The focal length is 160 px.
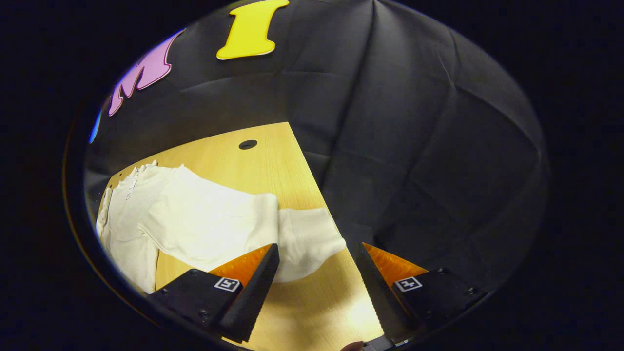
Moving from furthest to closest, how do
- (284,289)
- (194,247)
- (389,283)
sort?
1. (194,247)
2. (284,289)
3. (389,283)

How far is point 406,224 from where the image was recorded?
1.516 ft

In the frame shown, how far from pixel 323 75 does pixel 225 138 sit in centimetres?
39.7

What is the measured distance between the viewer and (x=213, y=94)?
1.136 ft

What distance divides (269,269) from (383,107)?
505 millimetres

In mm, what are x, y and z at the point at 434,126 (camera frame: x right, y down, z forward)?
(329, -164, 304)

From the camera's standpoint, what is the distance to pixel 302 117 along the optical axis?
1.707 ft

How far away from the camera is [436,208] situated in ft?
1.166

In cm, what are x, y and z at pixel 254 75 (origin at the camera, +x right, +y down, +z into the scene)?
(-17.8, -36.0, 35.4)

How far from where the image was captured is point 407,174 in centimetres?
43.2

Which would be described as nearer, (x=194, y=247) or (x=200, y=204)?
(x=194, y=247)

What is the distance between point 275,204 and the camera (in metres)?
0.237

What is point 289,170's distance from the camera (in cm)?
31.4

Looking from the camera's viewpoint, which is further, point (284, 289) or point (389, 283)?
point (284, 289)

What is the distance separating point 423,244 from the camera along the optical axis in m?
0.400

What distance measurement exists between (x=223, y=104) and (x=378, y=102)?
491mm

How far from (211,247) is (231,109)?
1.538 feet
